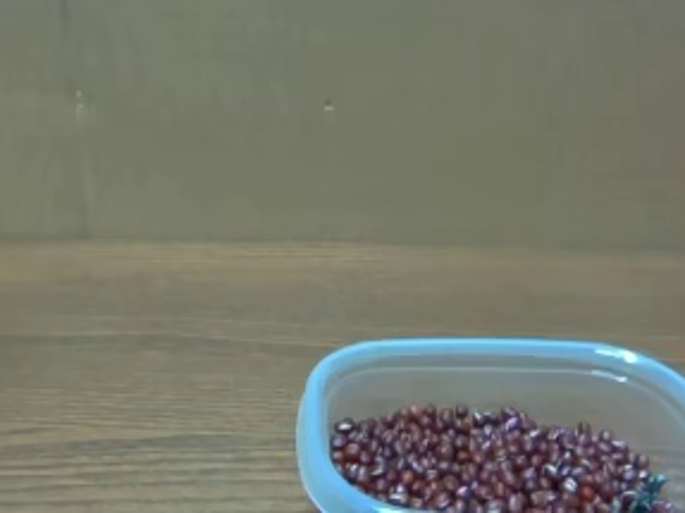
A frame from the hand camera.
Seen from the camera, the surface at (x=249, y=44) lies at a depth of 568 millimeters.
From the lens, the surface at (x=490, y=354) is about 354 millimeters away.
Comparing the surface at (x=340, y=270) with the surface at (x=165, y=347), the object at greater depth is the surface at (x=340, y=270).
The distance separating the surface at (x=340, y=270) and the surface at (x=232, y=46) is roughly 184 millimeters.
Relative to the camera, the surface at (x=184, y=313) sits at a depth of 515 millimeters.
